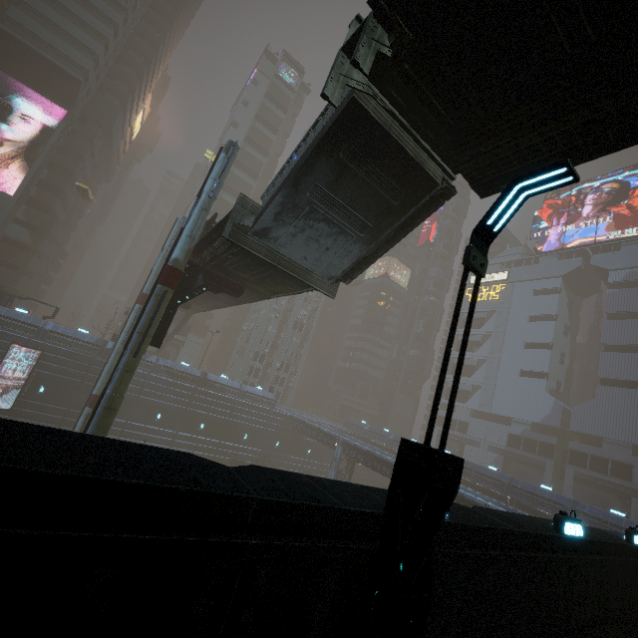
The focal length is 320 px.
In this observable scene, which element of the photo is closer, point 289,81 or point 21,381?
point 21,381

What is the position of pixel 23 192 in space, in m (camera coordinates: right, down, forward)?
(-39.38, -16.80, 42.50)

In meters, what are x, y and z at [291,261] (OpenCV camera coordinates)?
(-1.15, -2.41, 13.40)

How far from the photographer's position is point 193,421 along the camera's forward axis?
42.5 m

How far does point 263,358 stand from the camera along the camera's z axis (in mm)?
63312

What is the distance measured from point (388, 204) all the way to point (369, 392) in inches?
2817

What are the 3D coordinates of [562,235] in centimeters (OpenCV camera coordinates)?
(5239, -1789, 6856)

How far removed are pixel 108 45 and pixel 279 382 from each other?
6016cm

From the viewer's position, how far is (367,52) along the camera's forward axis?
7457mm

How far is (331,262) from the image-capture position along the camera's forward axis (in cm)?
1359

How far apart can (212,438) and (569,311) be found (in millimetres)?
73803

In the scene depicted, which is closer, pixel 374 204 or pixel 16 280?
pixel 374 204

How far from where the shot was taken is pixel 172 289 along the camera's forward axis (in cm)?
1603

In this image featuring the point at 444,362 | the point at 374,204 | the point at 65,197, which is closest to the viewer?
the point at 444,362

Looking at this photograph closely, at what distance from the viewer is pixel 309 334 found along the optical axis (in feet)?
233

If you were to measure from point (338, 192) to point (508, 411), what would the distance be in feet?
223

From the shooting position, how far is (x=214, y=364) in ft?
243

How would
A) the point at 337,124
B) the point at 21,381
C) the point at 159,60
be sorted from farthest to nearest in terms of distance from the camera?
1. the point at 159,60
2. the point at 21,381
3. the point at 337,124

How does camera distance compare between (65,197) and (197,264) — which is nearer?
(197,264)

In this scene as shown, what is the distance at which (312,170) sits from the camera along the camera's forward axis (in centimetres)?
1057

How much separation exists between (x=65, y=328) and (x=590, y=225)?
91.0 meters

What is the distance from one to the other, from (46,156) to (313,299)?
48.2m

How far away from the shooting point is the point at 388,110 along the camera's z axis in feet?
31.6
